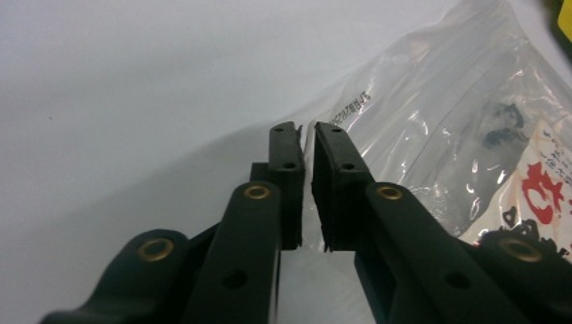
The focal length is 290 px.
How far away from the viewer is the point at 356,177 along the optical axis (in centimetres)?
7.9

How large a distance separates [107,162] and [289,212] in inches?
2.46

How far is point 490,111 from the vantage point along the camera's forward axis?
6.17 inches

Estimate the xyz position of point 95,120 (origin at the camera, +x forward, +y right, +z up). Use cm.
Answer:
(9.7, -6.3, 1.4)

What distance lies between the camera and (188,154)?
0.341 ft

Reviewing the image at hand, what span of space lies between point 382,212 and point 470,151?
3.88 inches

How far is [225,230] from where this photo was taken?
63 millimetres

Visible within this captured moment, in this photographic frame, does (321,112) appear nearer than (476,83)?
Yes

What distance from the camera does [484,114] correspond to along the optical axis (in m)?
0.155

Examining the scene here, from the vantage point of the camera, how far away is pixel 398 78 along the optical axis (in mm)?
147

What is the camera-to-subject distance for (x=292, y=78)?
127 mm

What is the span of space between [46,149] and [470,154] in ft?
0.557

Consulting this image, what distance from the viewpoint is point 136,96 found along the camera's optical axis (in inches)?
4.09

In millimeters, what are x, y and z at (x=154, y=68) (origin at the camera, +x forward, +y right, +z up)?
(108, -49, 35)

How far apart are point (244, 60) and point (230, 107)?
0.023 metres

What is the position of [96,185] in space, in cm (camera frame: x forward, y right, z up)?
(9.2, -6.0, -0.8)

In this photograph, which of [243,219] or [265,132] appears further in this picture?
[265,132]

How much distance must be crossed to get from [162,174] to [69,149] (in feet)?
0.096

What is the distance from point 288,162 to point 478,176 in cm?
10.1

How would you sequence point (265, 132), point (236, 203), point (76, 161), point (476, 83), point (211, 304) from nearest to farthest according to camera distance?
point (211, 304)
point (236, 203)
point (76, 161)
point (265, 132)
point (476, 83)

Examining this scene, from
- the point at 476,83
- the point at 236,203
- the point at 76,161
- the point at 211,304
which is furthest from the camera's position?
the point at 476,83

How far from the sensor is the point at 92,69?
10.1cm

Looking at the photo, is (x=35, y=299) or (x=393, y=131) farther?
(x=393, y=131)
